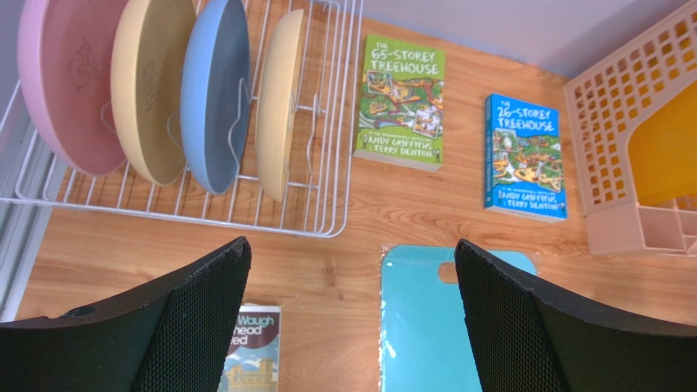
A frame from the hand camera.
1. In the photo, is the pink plate @ (66, 26) right or left of the blue plate @ (216, 61)?
left
2. The pink plate @ (66, 26) is where the tan plate @ (279, 80) has to end up. Which way does it move, left or right?
left
